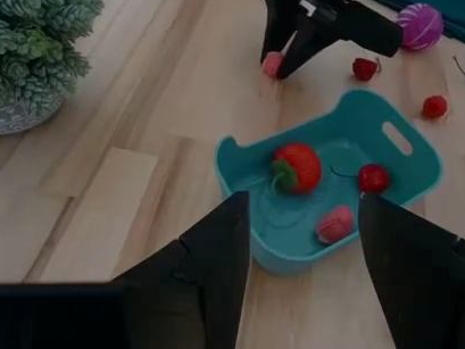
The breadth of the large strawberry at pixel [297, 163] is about 4 centimeters.
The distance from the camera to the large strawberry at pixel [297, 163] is 28 centimeters.
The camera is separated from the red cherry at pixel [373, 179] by 30 centimeters.
